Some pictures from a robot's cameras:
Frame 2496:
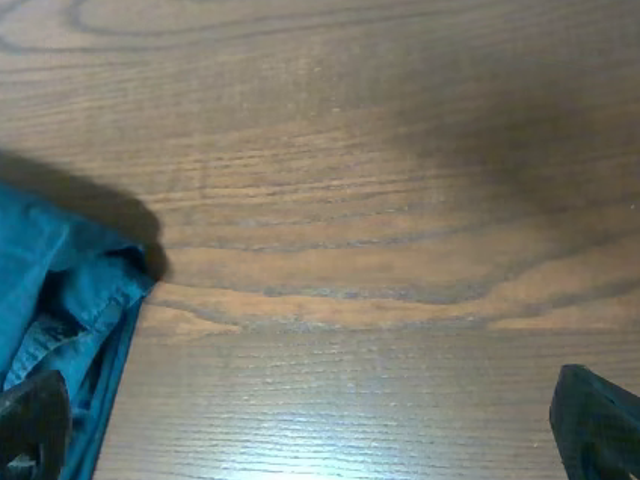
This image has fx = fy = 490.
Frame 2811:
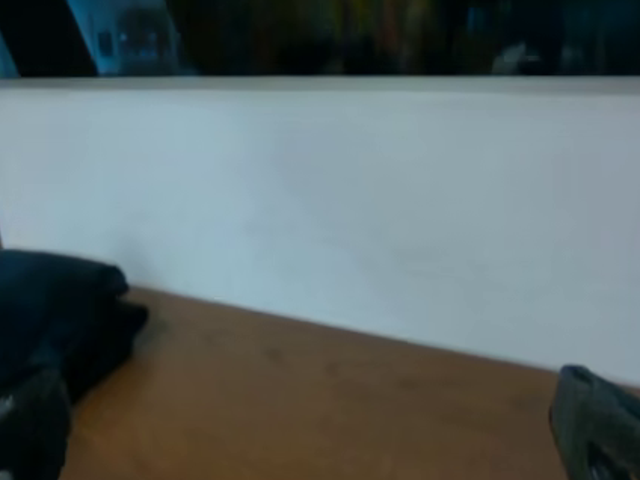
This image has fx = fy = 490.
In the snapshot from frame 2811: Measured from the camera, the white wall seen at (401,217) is 27 inches away.
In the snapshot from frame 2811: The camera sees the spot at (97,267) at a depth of 28 inches.
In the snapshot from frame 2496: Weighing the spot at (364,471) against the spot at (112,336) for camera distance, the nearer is the spot at (364,471).
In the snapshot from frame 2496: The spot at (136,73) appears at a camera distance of 14 inches.
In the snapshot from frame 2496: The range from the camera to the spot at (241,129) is 12 inches.
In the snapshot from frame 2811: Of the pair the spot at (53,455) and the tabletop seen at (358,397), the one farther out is the tabletop seen at (358,397).
